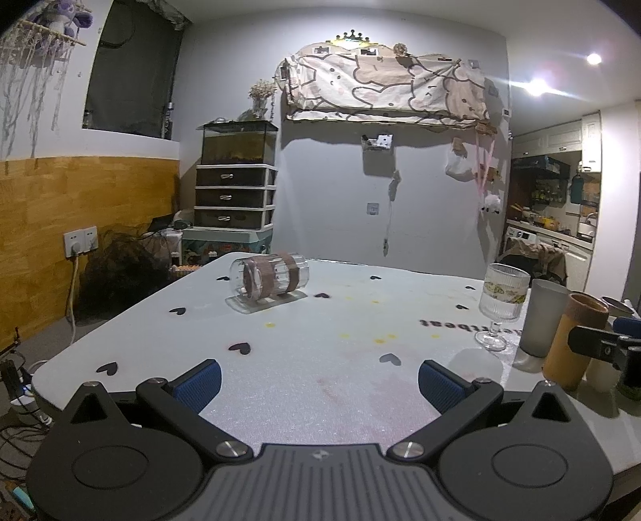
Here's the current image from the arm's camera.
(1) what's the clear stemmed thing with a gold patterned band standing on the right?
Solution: glass
(2) depth check: pixel <529, 135> vs pixel <257, 167>, which is farther
Solution: Pixel <529, 135>.
(3) Work out whether the white table near <321, 361> or pixel <472, 478> is the more distant one.
Solution: The white table near <321, 361>.
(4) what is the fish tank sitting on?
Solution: it's sitting on top of a stack of dark drawers with white frames.
(5) How far from the camera would you say pixel <329, 326> is? Roughly is fine.
Solution: Around 44 centimeters.
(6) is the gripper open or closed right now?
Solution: it's open, with a wide gap between the two blue-tipped fingers.
